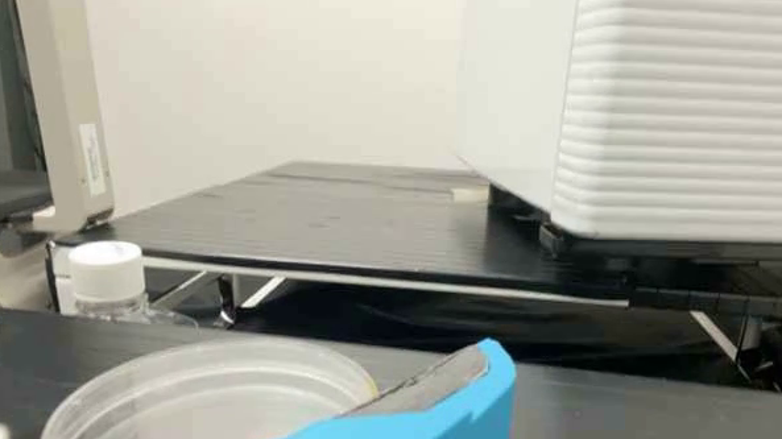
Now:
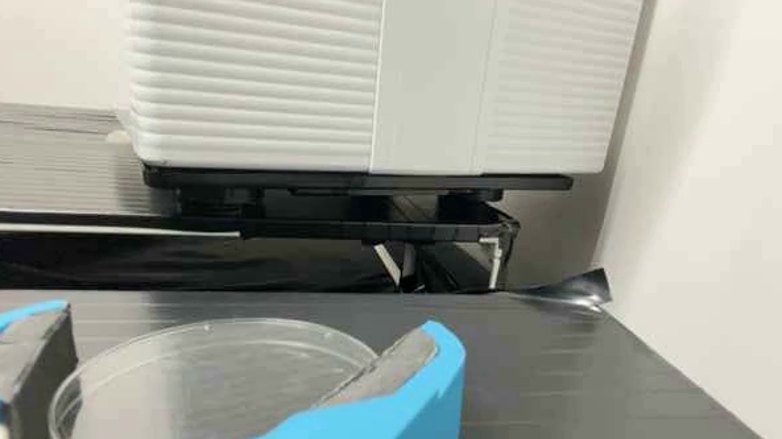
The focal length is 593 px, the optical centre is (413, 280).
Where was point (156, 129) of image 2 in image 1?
[592, 202]
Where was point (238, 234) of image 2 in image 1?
[626, 303]
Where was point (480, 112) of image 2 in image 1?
out of view
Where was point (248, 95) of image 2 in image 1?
[691, 164]
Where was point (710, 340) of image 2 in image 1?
out of view
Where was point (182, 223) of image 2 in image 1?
[569, 289]
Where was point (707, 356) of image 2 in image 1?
out of view
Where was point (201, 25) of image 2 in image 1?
[656, 96]
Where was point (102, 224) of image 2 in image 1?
[498, 287]
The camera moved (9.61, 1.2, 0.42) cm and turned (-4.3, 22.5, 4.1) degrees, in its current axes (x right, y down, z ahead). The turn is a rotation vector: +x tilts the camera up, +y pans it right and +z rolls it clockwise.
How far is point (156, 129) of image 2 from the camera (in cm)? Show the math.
Match in image 1: (592, 202)
Lens distortion: small
Corrected for the turn = (592, 202) rotated by (4.3, -22.5, -4.1) degrees = (347, 155)
Shift in x = 347 − 156 = 191 px
Pixels from centre = 347 − 413 = -66 px
Depth = (focal length × move right − pixels from centre × move ahead) / shift = (593 × 9.61 − (-66) × 0.42) / 191 = (5698.73 − (-27.72)) / 191 = 5726.45 / 191 = 30.0 cm
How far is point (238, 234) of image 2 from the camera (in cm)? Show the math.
Match in image 1: (626, 303)
Lens distortion: small
Corrected for the turn = (626, 303) rotated by (4.3, -22.5, -4.1) degrees = (384, 252)
Shift in x = 384 − 238 = 146 px
Pixels from centre = 384 − 413 = -29 px
Depth = (focal length × move right − pixels from centre × move ahead) / shift = (593 × 9.61 − (-29) × 0.42) / 146 = (5698.73 − (-12.18)) / 146 = 5710.91 / 146 = 39.1 cm
